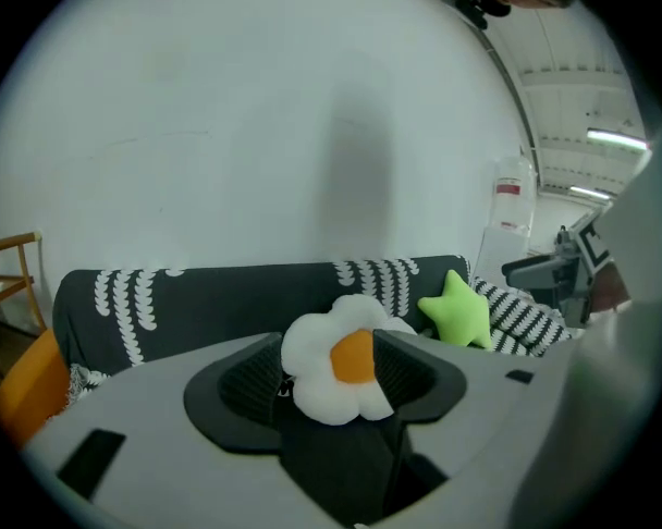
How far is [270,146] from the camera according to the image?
288 mm

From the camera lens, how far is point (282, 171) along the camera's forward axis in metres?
0.317

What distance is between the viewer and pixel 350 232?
0.431m

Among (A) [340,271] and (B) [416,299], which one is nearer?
(A) [340,271]

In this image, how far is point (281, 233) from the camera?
0.359 meters

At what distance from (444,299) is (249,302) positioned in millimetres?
590

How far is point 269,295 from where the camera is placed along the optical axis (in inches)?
12.96

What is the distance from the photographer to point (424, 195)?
19.99 inches

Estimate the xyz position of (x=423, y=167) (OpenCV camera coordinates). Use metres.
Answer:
(0.319, -0.332, 0.470)

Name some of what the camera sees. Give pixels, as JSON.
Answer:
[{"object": "red label", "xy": [509, 188]}]

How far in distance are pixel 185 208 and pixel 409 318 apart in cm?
67.4

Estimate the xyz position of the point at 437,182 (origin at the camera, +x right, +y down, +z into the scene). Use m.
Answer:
(0.404, -0.308, 0.519)

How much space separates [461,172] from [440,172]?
0.625 feet

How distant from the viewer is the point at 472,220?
0.723 metres

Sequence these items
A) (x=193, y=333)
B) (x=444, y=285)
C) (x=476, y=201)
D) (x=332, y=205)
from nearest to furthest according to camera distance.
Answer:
1. (x=193, y=333)
2. (x=332, y=205)
3. (x=444, y=285)
4. (x=476, y=201)

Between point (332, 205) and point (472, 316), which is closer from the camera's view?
point (332, 205)

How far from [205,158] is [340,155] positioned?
0.304 metres

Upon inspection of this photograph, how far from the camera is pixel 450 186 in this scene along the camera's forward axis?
56.0 cm
